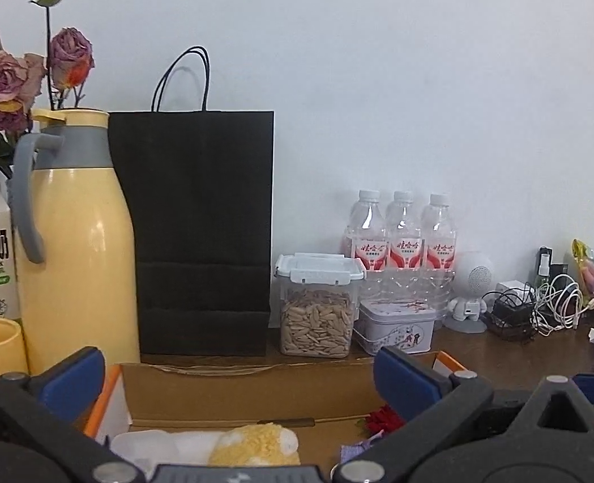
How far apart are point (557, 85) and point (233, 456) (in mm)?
899

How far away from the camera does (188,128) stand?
20.68 inches

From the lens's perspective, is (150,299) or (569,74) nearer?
(150,299)

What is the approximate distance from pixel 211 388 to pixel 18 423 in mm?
330

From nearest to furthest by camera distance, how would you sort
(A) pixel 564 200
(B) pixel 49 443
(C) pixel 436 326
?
(B) pixel 49 443, (C) pixel 436 326, (A) pixel 564 200

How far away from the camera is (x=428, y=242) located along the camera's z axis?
67.5 centimetres

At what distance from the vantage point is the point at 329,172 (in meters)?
0.673

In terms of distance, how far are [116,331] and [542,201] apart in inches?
31.26

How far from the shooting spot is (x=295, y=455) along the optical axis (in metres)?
0.271

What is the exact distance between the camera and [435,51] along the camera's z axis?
674 mm

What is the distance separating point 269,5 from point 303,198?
1.060ft

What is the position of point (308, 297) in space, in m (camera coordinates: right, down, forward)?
(0.016, 0.074, 0.559)

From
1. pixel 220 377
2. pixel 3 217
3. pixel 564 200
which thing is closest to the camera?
pixel 220 377

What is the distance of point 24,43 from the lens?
546mm

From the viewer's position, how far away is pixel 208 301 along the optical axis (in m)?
0.552

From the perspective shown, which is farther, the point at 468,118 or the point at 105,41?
the point at 468,118

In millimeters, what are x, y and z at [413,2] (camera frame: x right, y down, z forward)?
(221, -423, 653)

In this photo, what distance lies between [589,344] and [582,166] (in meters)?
0.393

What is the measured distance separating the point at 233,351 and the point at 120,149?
315mm

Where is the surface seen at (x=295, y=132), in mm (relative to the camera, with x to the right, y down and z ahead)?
(0, -172, 654)

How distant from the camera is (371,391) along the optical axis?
1.360ft

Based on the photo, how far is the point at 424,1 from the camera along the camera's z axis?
656mm

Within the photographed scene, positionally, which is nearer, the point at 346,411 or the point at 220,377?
the point at 220,377
